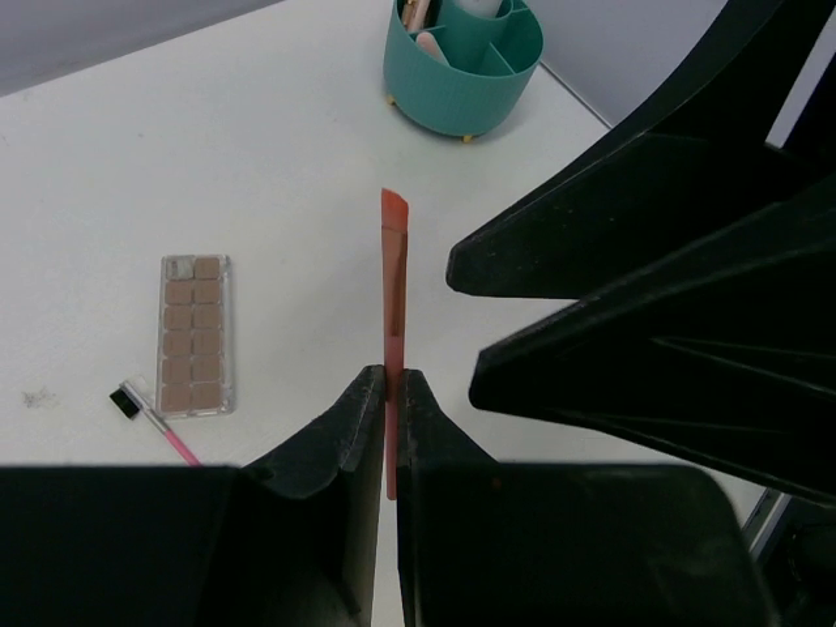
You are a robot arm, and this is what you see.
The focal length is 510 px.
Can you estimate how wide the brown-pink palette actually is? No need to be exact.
50 millimetres
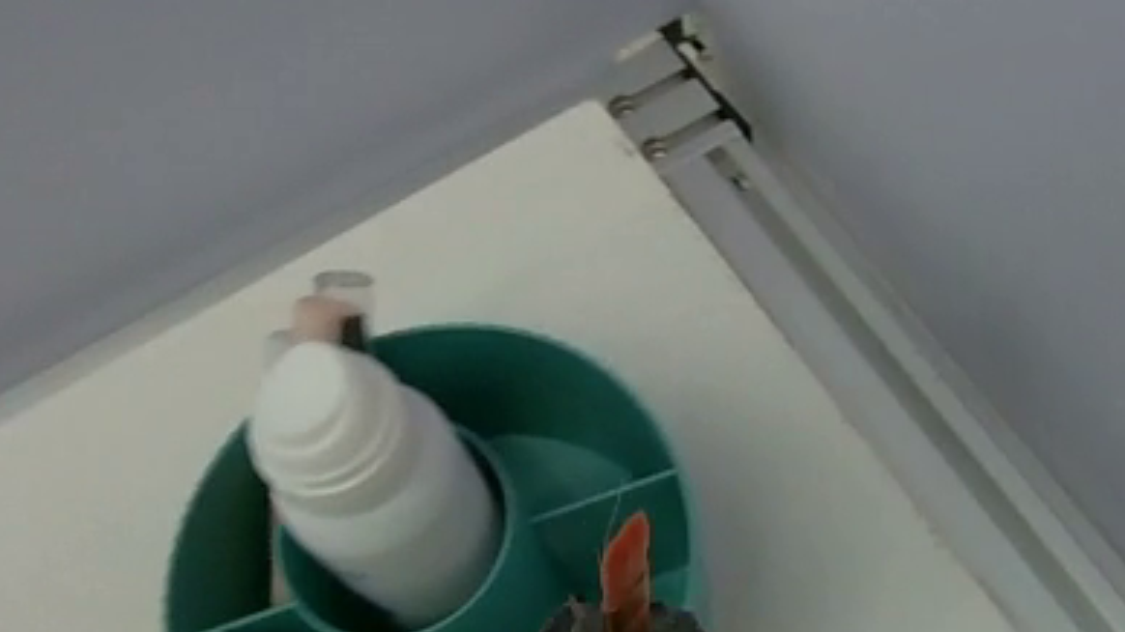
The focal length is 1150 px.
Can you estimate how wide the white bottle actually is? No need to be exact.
43 millimetres
